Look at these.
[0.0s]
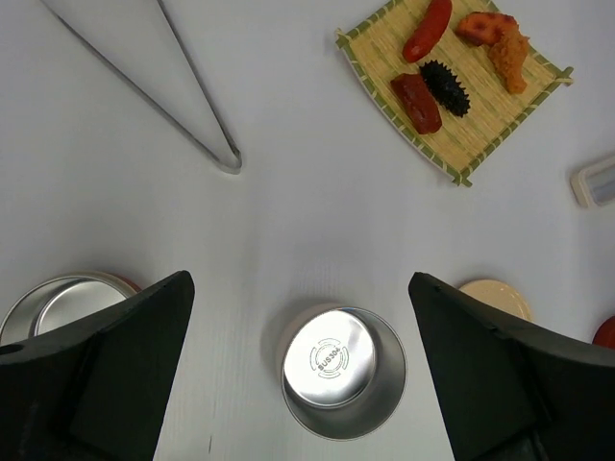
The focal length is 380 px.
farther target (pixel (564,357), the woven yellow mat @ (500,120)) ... The woven yellow mat @ (500,120)
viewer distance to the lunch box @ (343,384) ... 38.7 cm
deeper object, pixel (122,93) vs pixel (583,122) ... Pixel (583,122)
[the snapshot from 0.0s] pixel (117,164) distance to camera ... 36.6 cm
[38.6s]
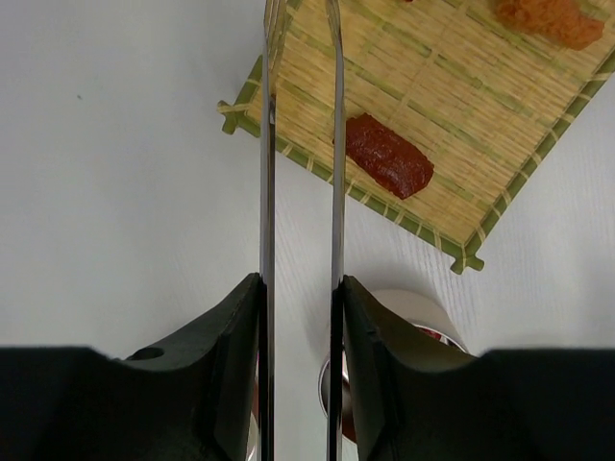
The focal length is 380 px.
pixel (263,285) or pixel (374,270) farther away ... Pixel (374,270)
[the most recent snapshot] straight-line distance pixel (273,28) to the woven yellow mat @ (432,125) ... 13.1 cm
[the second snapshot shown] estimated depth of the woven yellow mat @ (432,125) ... 27.1 cm
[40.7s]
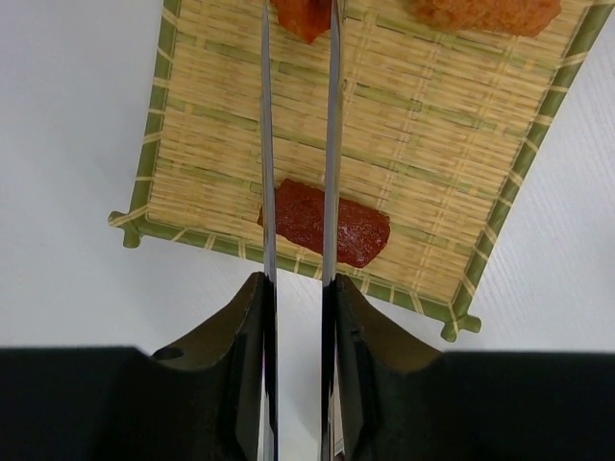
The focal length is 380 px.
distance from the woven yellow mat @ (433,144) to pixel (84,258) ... 23.9 cm
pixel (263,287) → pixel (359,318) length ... 3.8 cm
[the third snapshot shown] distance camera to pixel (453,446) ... 3.6 cm
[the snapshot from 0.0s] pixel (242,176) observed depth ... 38.8 cm
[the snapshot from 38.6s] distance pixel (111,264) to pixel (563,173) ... 37.7 cm
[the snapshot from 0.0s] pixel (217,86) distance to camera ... 39.2 cm
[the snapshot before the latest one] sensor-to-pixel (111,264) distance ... 33.5 cm
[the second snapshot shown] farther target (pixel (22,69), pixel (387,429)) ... Pixel (22,69)
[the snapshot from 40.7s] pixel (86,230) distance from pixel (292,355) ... 16.4 cm
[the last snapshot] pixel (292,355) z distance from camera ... 26.8 cm
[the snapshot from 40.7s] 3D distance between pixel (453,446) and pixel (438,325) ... 22.9 cm
